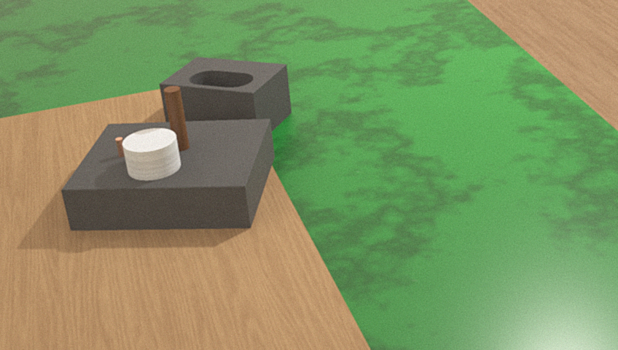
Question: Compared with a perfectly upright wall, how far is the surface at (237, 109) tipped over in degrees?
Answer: 0

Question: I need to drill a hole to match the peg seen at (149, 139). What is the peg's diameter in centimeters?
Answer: 4

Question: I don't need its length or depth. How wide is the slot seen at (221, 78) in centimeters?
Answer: 3

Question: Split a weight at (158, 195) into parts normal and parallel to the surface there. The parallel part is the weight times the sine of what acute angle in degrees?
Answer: 90

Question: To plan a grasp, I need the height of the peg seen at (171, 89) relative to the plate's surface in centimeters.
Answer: 5

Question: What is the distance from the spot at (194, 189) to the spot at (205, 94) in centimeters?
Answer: 15

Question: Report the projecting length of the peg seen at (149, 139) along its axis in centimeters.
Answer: 2

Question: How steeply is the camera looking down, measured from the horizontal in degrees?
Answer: 28

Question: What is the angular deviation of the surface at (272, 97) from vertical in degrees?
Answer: 0

